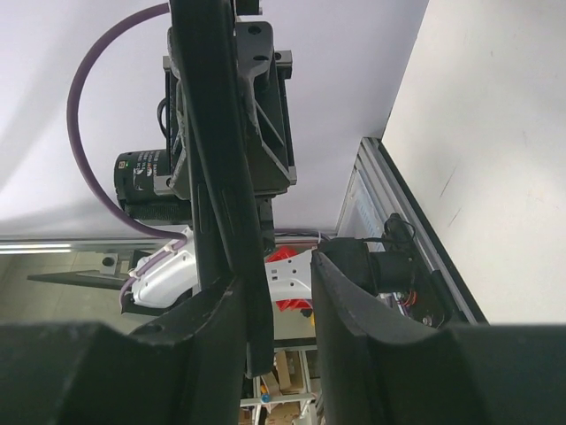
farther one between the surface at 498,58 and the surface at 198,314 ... surface at 498,58
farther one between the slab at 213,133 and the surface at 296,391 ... surface at 296,391
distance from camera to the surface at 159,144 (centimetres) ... 67
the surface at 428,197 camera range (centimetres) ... 49
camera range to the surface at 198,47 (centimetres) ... 8
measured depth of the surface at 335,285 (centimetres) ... 11
